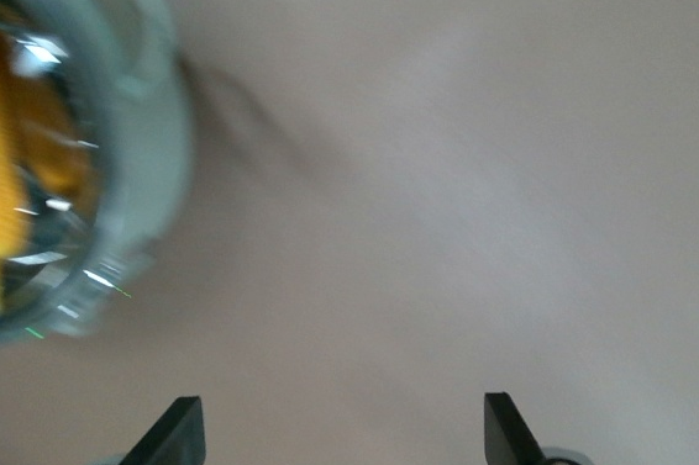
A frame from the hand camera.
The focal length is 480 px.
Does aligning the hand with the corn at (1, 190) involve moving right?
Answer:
no
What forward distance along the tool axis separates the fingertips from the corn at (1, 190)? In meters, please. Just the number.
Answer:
0.088
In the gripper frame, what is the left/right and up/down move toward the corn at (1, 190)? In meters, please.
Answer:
left by 0.180 and up by 0.069
